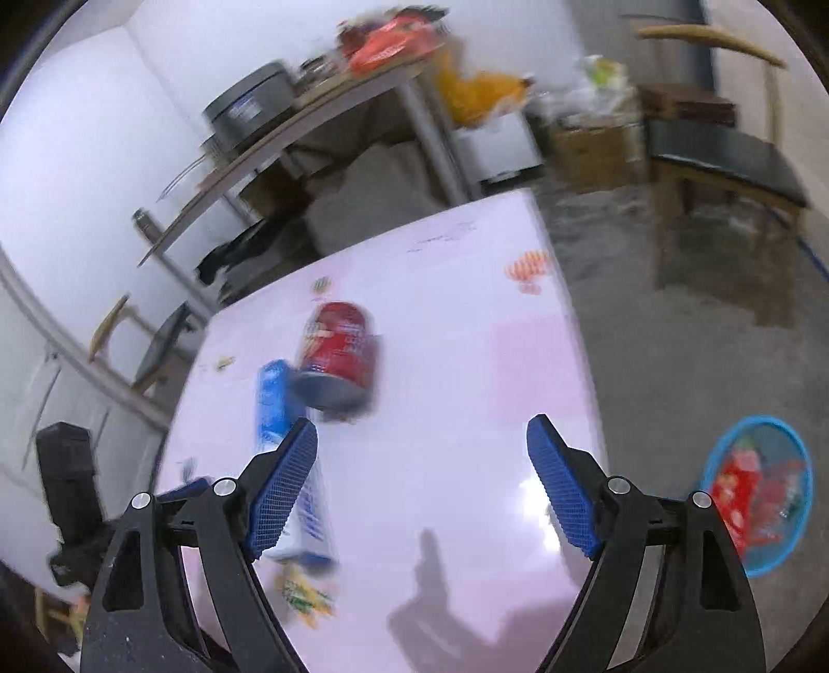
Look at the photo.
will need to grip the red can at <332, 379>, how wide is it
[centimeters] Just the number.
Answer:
6.4
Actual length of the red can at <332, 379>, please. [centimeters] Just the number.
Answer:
10.1
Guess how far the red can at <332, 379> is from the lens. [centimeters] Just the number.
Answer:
24.7
